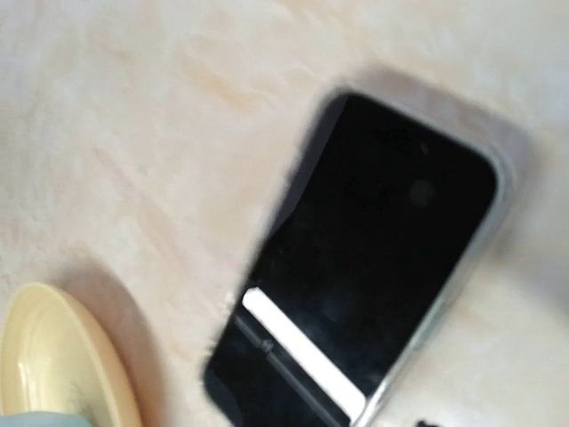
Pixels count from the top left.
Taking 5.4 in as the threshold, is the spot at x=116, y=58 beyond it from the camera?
Yes.
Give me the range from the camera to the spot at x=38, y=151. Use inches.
About 13.6 in from the camera.
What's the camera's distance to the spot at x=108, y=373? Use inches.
Looks like 8.7 in.
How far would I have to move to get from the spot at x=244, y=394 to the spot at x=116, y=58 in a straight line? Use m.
Close to 0.215 m.
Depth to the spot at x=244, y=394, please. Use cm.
18.5 cm or so.
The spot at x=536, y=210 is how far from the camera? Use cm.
The camera is 12.5 cm from the spot at x=536, y=210.
